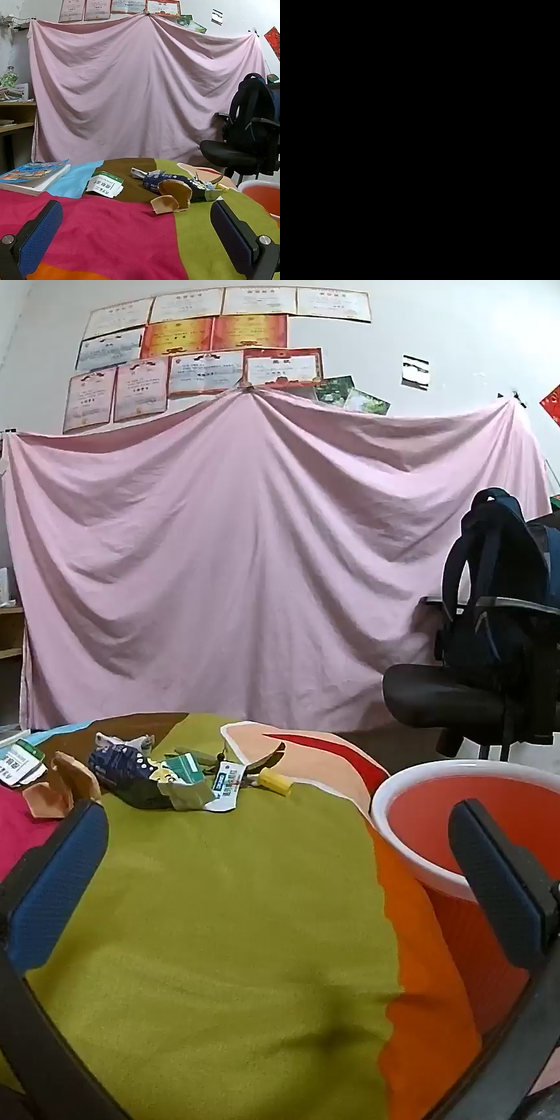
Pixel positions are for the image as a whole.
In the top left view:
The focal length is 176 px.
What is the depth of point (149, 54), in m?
1.12
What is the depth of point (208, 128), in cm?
122.1
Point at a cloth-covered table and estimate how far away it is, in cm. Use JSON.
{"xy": [111, 233], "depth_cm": 19.7}
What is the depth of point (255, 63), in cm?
111.4
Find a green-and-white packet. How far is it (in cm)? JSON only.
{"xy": [103, 186], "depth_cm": 29.8}
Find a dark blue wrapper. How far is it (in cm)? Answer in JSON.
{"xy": [152, 181], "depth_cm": 33.0}
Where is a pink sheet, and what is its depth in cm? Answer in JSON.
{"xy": [142, 87], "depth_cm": 116.4}
